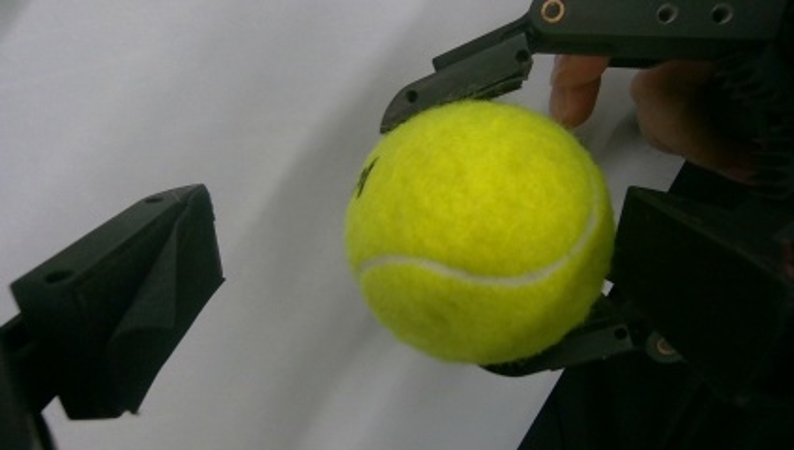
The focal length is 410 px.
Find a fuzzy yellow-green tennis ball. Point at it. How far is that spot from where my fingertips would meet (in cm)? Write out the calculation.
Where the fingertips would meet: pixel (415, 207), depth ≈ 10.8 cm
Fuzzy yellow-green tennis ball: pixel (480, 229), depth ≈ 7.8 cm
Forward = object depth - fingertip depth = 7.8 - 10.8 = -3.0 cm
Right of the fingertips ≈ 1.1 cm
Down from the fingertips ≈ 0.5 cm
Distance = √(forward² + right² + down²) = √((-3.0)² + 1.1² + 0.5²) = 3.2 cm
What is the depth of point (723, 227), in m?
0.070
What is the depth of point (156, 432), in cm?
17.4
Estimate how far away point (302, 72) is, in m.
0.179
